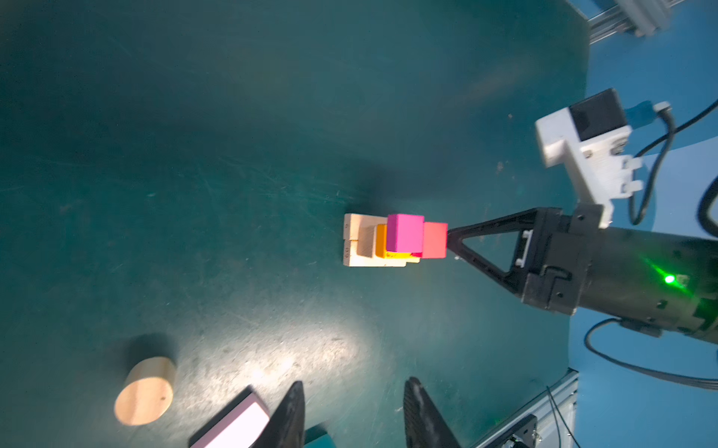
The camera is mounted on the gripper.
If the pink block @ (405, 226) is handed over to where the tan cylinder @ (143, 402) sits, which way does it travel in the image, left or right? left
Viewing this photo on a small screen that starts at the top and scrolls down, which of the pink block @ (405, 226) or the tan cylinder @ (143, 402) comes into view first? the pink block
If the robot clears objects from right to left in the image, which does it pick first, the pink block @ (405, 226) or the tan cylinder @ (143, 402)? the pink block
